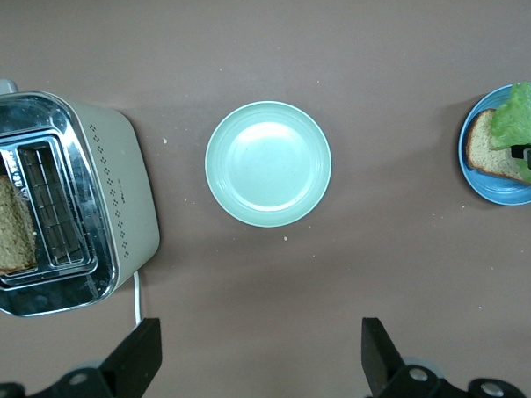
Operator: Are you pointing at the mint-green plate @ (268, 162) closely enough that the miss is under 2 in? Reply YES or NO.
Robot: NO
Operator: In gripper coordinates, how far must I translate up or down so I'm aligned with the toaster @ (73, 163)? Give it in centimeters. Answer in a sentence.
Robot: The up/down offset of the toaster @ (73, 163) from the tool axis, in the gripper's frame, is 8 cm up.
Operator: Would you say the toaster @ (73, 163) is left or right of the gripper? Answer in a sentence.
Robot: Horizontally, the toaster @ (73, 163) is offset from the gripper to the left.
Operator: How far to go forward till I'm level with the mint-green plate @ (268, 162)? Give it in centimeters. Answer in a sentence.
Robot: The mint-green plate @ (268, 162) lies ahead of the gripper tips, along the gripper axis, by 40 cm.
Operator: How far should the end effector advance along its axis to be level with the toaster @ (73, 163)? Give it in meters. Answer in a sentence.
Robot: The fingertips would draw level with the toaster @ (73, 163) after a forward move of 0.21 m.
